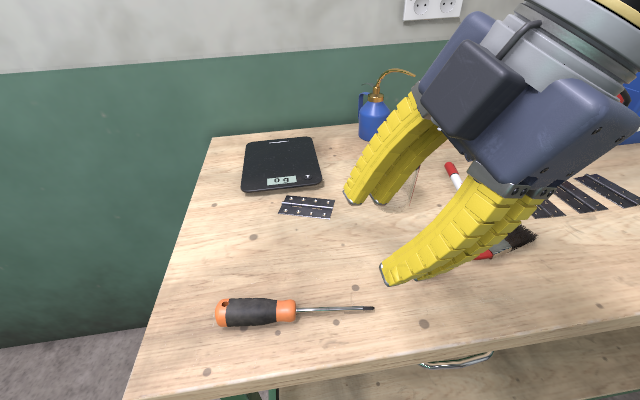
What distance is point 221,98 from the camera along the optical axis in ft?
2.52

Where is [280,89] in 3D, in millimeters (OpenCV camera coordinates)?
(-106, -296, 775)

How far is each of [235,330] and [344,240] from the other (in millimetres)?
212

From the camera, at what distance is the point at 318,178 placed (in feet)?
1.97

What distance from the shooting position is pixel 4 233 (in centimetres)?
92.8

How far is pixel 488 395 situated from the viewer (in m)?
0.86

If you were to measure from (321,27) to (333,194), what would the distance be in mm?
424

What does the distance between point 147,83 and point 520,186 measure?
0.83 metres

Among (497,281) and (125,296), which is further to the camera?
(125,296)

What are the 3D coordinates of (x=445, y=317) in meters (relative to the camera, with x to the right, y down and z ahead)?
(0.161, 0.151, 0.372)

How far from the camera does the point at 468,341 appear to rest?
347mm

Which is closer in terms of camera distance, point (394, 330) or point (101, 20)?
point (394, 330)

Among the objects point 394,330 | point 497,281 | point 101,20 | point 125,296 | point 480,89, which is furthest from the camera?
point 125,296

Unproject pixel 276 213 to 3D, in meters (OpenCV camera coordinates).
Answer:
(-0.082, 0.025, 0.547)

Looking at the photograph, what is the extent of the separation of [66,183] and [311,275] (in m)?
0.86

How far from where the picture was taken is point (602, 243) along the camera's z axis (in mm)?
456

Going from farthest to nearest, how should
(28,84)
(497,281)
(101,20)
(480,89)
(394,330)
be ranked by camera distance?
1. (28,84)
2. (101,20)
3. (497,281)
4. (394,330)
5. (480,89)

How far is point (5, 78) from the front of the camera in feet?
2.21

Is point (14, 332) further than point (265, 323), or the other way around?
point (14, 332)

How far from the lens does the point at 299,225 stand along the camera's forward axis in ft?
1.70

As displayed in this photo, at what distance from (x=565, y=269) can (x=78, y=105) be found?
1069 mm

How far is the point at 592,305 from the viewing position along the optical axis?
1.233ft

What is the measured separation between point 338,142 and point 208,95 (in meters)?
0.36
